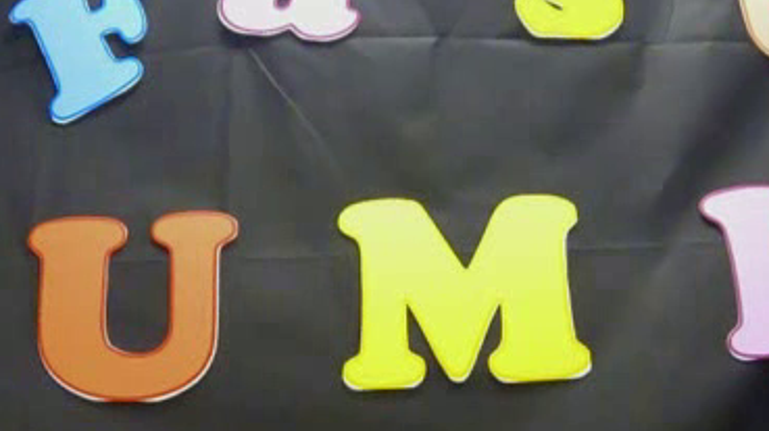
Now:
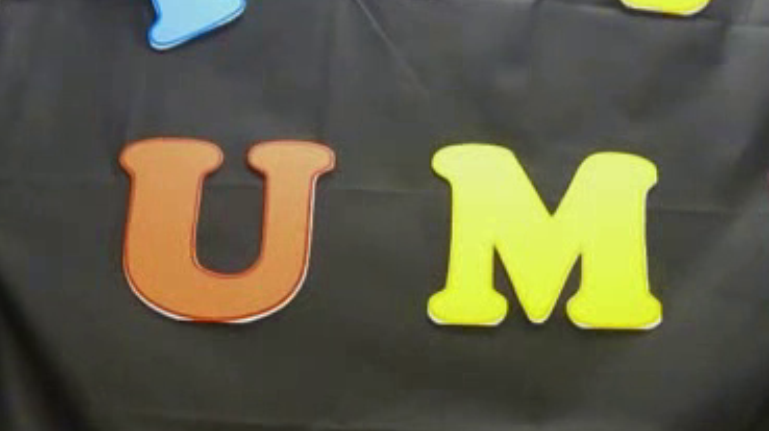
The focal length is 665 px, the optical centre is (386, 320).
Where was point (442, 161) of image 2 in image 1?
[349, 220]
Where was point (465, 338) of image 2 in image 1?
[385, 402]
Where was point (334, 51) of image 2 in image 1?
[233, 112]
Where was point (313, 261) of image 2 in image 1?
[223, 333]
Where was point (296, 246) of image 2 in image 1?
[205, 320]
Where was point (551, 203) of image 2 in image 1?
[464, 254]
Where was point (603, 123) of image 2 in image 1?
[516, 164]
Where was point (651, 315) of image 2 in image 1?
[579, 363]
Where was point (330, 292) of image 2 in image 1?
[243, 364]
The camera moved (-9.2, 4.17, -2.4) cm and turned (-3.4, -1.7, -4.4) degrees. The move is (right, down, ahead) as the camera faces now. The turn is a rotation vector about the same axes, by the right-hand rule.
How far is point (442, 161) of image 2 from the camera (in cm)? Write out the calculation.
In image 1: (349, 220)
Lens distortion: too large to triangulate
Depth by eye: about 91.4 cm
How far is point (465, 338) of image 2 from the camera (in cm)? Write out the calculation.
In image 1: (385, 402)
Lens distortion: too large to triangulate
Depth by eye: about 88.9 cm
